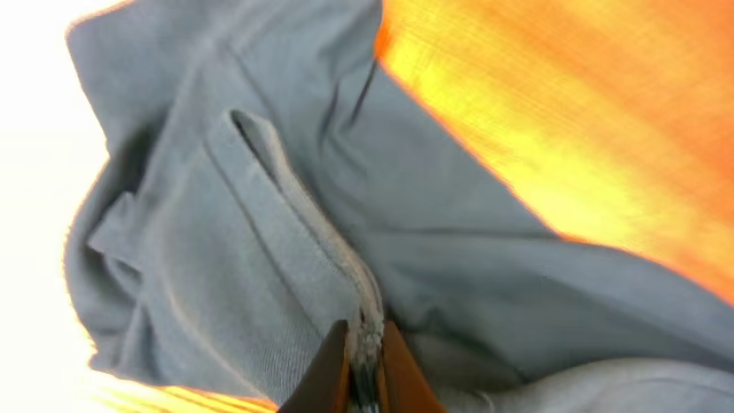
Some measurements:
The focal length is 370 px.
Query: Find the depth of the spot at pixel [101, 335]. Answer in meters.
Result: That's 0.231 m.
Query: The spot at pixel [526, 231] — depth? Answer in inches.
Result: I'd estimate 12.6 in.
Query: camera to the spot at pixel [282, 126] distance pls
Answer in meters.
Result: Close to 0.253 m.
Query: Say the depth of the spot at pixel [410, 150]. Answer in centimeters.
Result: Estimated at 28.1 cm.
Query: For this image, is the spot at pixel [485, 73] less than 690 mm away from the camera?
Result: Yes
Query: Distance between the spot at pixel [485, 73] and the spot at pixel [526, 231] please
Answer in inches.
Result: Approximately 5.5 in.
